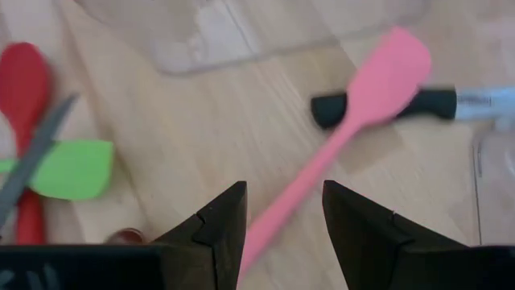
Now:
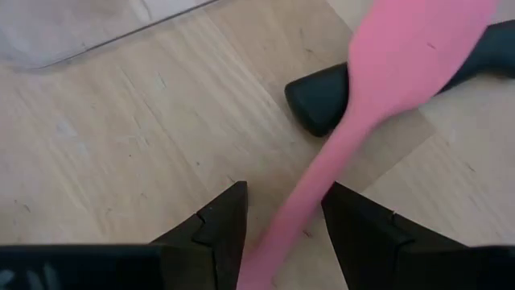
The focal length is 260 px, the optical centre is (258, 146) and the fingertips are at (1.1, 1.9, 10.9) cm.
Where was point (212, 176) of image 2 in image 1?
[269, 152]
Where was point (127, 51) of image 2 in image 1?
[228, 72]
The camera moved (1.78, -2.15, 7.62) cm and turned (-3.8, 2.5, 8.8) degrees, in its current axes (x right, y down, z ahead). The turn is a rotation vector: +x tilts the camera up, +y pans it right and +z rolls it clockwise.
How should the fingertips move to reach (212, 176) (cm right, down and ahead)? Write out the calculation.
Same point in image 1: (269, 152)
Lens distortion: small
Without the rotation = (269, 152) rotated by (3.8, -2.5, -8.8) degrees = (257, 134)
Parallax in x = 257 - 212 = 45 px
Pixels from centre = 257 - 258 = -1 px
Depth = (focal length * move right - pixels from centre * move ahead) / parallax = (260 * 1.78 - (-1) * 7.62) / 45 = (462.8 - (-7.62)) / 45 = 470.42 / 45 = 10.5 cm
Right of the camera = (x - centre x) * depth / focal length = (212 - 258) * 10.5 / 260 = -1.9 cm
Down from the camera = (y - centre y) * depth / focal length = (176 - 146) * 10.5 / 260 = 1.2 cm
From the fingertips = (right, down, depth) - fingertips = (-1.9, 1.2, 10.5) - (1.1, 1.9, 10.9) = (-3.0, -0.7, -0.4) cm
If I closed now, would that point be between the fingertips? maybe
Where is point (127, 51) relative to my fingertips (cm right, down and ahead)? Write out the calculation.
Same point in image 1: (228, 72)
Lens distortion: small
Without the rotation = (228, 72) rotated by (3.8, -2.5, -8.8) degrees = (203, 59)
Parallax in x = 203 - 127 = 76 px
Pixels from centre = 203 - 258 = -55 px
Depth = (focal length * move right - pixels from centre * move ahead) / parallax = (260 * 1.78 - (-55) * 7.62) / 76 = (462.8 - (-419.1)) / 76 = 881.9 / 76 = 11.6 cm
Right of the camera = (x - centre x) * depth / focal length = (127 - 258) * 11.6 / 260 = -5.8 cm
Down from the camera = (y - centre y) * depth / focal length = (51 - 146) * 11.6 / 260 = -4.2 cm
From the fingertips = (right, down, depth) - fingertips = (-5.8, -4.2, 11.6) - (1.1, 1.9, 10.9) = (-6.9, -6.1, 0.7) cm
If I closed now, would that point be between the fingertips? no
